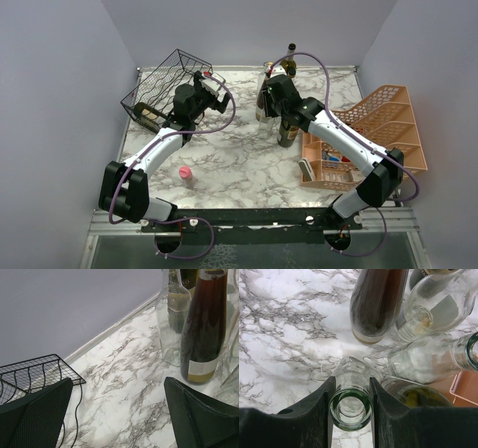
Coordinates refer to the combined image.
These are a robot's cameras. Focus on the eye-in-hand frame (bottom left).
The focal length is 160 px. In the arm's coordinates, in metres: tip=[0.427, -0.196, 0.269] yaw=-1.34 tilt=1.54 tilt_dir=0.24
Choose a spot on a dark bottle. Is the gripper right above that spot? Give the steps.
Dark bottle: at (205, 333)
Where the gripper would land: (152, 440)
Error right in the image ~ 0.117 m
Error up in the image ~ 0.110 m
Image right, in the arm's axes = (cos(yaw), sin(yaw)) = (cos(-1.34), sin(-1.34)) = (0.229, -0.973)
Image up, in the arm's axes = (-sin(yaw), cos(yaw)) = (0.973, 0.229)
Move = error right * image right + error up * image up = 0.117 * (0.229, -0.973) + 0.110 * (0.973, 0.229) = (0.134, -0.089) m
New position = tip + move = (0.427, -0.196) + (0.134, -0.089) = (0.561, -0.285) m
Length of the move = sqrt(0.134**2 + (-0.089)**2) = 0.161 m
Lined up (within 0.02 m)? 0.161 >= 0.02, so no
